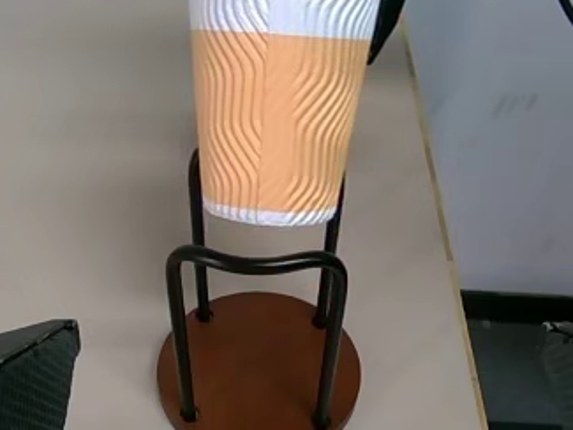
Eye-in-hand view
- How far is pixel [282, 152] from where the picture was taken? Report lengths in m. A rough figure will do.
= 0.27
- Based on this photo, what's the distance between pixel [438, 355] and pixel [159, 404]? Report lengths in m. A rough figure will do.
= 0.15
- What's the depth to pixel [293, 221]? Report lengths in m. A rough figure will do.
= 0.28
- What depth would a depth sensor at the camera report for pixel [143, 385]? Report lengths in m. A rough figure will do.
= 0.35
